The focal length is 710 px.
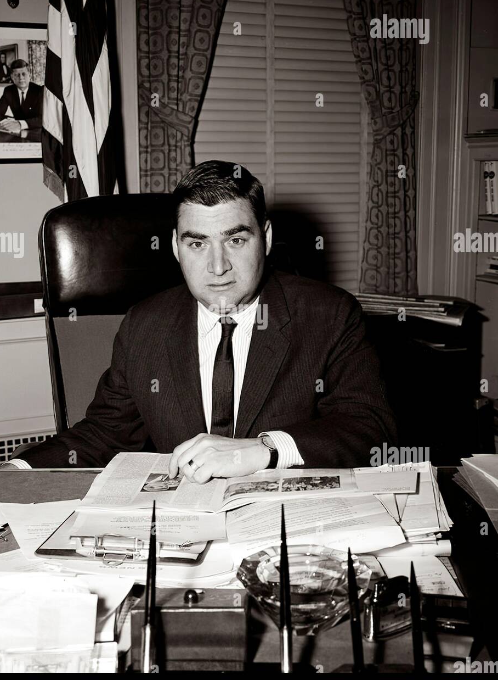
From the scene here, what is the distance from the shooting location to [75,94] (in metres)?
2.84

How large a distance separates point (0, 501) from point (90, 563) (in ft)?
1.01

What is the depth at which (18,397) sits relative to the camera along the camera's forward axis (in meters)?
2.93

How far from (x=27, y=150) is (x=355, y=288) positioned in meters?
1.75

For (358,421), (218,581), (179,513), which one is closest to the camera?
(218,581)

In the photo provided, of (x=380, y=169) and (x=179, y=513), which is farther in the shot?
(x=380, y=169)

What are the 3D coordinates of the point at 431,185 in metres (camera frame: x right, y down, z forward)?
(0.93, -0.79, 3.66)

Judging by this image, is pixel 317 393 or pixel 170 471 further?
pixel 317 393

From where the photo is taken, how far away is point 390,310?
126 inches

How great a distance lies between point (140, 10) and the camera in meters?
3.05

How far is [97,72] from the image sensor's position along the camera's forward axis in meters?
2.85

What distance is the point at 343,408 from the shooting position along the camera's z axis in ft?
5.16

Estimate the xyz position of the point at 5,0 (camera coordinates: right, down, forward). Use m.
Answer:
(-0.99, -1.39, 2.91)

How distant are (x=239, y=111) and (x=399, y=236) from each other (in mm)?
1008

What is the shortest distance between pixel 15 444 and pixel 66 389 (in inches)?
50.1

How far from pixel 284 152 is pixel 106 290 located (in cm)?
190

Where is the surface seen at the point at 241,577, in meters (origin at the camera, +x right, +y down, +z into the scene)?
(-0.01, 0.30, 0.89)

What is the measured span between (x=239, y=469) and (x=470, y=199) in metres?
2.78

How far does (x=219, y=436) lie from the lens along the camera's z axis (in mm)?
1255

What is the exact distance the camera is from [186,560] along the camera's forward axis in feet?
3.14

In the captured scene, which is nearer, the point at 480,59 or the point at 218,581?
the point at 218,581

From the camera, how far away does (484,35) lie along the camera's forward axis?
11.5 ft

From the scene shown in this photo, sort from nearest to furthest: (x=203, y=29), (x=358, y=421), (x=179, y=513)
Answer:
(x=179, y=513), (x=358, y=421), (x=203, y=29)
